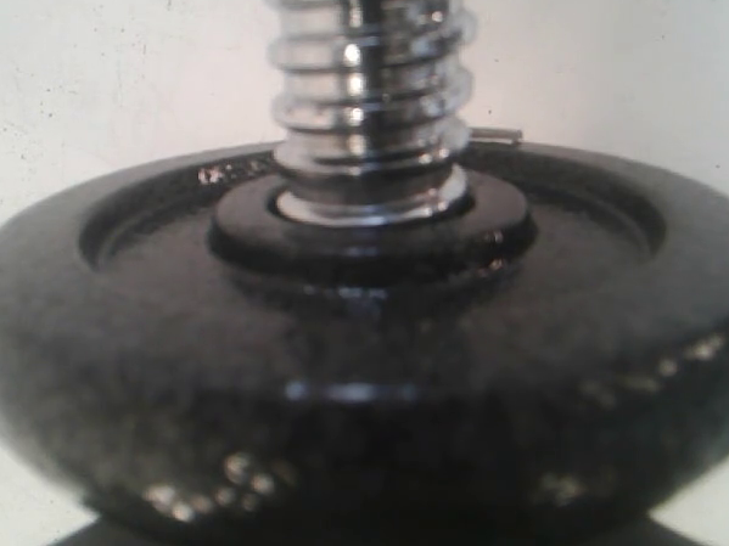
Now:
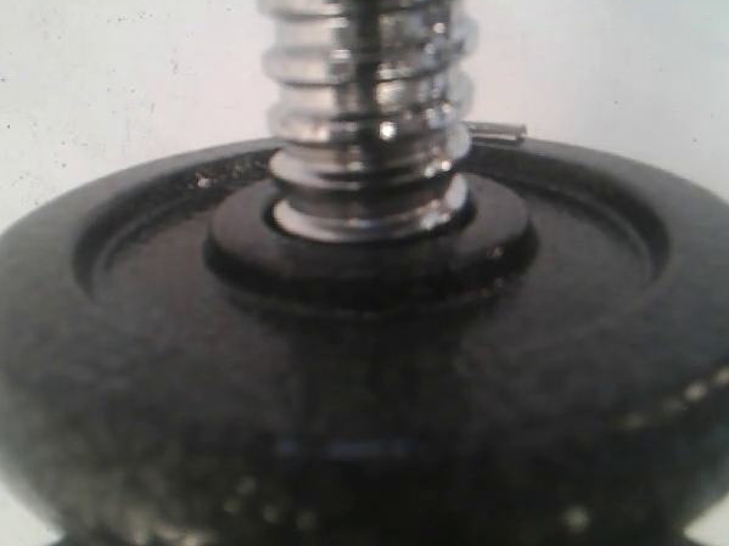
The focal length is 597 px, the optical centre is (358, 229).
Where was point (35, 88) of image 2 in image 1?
[16, 26]
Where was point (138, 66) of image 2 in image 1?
out of view
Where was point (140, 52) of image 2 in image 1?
out of view
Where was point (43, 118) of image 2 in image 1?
[26, 60]
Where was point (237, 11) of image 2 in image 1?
out of view
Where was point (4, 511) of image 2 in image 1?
[6, 479]
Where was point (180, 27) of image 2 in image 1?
out of view
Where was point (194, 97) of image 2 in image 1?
[191, 35]
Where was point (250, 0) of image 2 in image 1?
out of view
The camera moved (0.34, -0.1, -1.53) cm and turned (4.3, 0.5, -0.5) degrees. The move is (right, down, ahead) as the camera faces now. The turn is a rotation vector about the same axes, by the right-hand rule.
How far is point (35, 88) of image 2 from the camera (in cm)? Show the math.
Match in image 1: (16, 26)
Lens distortion: small
Corrected for the turn = (16, 26) rotated by (-4.3, -0.5, 0.5) degrees = (18, 71)
Shift in x = 18 - 35 = -17 px
Pixels from centre = 18 - 358 = -340 px
Depth = (focal length * move right - pixels from centre * move ahead) / shift = (597 * 0.34 - (-340) * (-1.53)) / (-17) = (202.98 - 520.2) / (-17) = -317.22 / (-17) = 18.7 cm
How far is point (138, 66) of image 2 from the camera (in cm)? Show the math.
Match in image 1: out of view, so can't triangulate
Depth by eye ~ 18.4 cm
